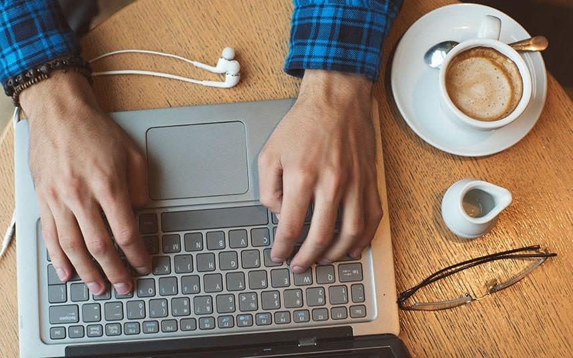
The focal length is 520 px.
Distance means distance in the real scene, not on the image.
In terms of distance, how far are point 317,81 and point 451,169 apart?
185mm

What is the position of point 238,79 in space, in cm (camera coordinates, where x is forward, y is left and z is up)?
(61, 6, 12)

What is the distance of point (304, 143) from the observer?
56 centimetres

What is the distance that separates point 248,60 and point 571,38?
859 millimetres

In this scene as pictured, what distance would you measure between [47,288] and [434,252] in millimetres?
432

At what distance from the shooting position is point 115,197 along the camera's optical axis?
551 mm

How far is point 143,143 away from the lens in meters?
0.59

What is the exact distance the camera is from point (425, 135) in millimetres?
589

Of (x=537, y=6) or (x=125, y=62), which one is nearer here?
(x=125, y=62)

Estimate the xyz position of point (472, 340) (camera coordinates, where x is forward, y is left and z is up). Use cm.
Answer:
(58, -21, -18)

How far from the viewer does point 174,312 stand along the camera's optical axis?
565 mm

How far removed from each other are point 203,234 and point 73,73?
0.78 feet

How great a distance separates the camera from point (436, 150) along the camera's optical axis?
60cm

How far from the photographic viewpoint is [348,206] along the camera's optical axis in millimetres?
555

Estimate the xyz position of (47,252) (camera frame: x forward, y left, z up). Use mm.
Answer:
(578, 264, -82)

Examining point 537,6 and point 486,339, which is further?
point 537,6

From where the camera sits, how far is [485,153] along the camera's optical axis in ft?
1.92

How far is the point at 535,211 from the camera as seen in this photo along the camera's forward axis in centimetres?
60

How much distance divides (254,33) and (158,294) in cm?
32

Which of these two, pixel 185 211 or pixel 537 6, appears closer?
pixel 185 211

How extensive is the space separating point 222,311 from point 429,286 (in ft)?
0.76
